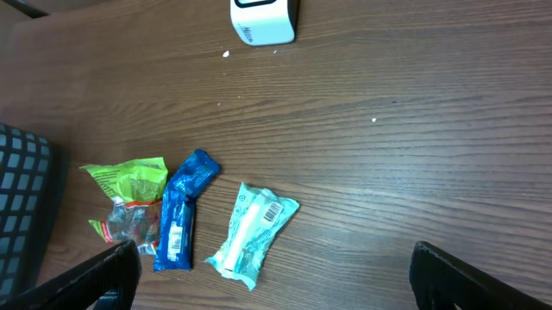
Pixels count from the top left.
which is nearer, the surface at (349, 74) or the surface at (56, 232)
the surface at (349, 74)
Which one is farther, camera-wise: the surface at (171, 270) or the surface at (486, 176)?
the surface at (171, 270)
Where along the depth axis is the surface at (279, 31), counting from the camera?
40.9cm
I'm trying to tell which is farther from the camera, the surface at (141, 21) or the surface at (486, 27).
the surface at (141, 21)
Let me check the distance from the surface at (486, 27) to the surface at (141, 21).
59.8cm
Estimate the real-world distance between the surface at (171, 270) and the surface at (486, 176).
43.5cm
